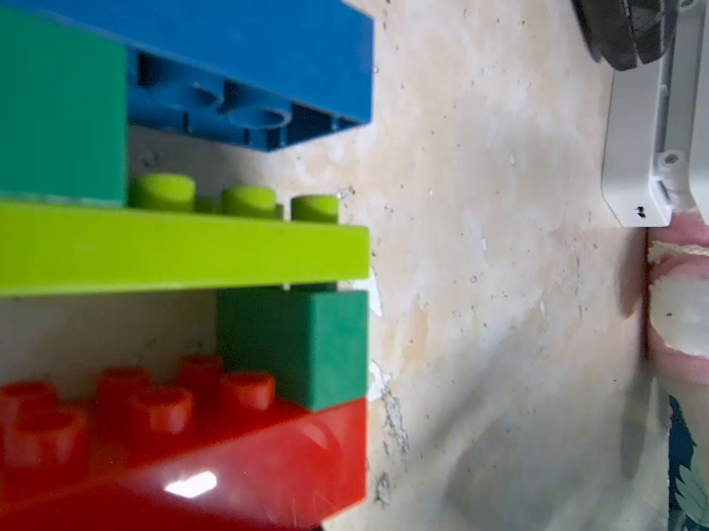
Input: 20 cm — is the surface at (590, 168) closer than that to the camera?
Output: No.
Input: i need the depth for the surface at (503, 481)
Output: 21.1 cm.
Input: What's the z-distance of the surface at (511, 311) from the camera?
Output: 21.5 cm.
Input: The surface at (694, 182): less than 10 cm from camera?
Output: No.
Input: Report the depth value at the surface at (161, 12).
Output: 5.1 cm.
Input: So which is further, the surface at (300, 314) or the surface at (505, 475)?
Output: The surface at (505, 475).
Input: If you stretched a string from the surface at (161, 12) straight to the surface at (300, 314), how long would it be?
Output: 4.8 cm.
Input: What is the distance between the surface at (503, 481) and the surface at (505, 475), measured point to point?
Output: 0.3 cm.
